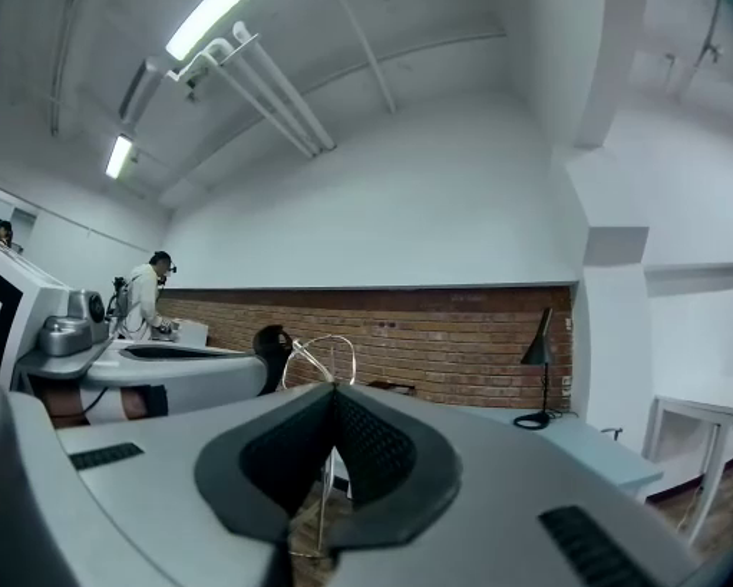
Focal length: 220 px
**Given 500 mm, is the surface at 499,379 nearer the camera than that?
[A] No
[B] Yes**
[A]

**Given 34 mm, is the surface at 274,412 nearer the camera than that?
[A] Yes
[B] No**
[B]

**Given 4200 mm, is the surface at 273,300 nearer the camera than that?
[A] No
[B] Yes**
[B]

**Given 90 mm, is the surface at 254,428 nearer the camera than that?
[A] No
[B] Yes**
[B]

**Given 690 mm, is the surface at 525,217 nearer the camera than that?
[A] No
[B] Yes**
[A]

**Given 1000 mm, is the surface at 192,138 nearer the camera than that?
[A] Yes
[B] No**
[B]

